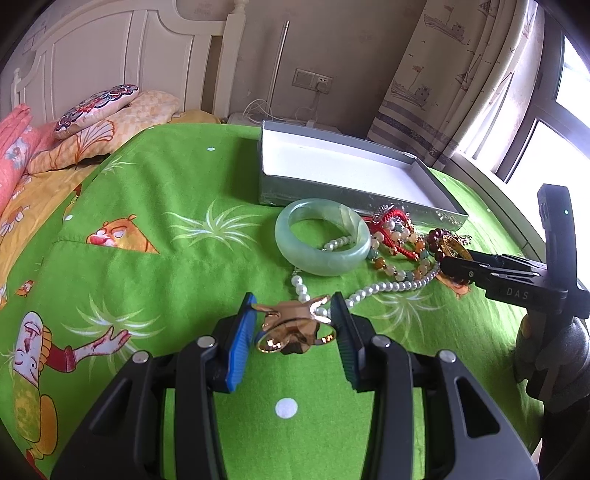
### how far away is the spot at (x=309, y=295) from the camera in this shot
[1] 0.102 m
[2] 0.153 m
2

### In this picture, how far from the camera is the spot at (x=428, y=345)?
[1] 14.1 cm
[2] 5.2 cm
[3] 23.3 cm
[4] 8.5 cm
1

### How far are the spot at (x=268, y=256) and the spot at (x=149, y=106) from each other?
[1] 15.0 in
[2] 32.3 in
2

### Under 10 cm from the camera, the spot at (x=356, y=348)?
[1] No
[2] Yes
2

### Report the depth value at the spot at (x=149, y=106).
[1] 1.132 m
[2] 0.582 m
2

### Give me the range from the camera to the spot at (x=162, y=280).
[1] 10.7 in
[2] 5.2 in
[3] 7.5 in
2

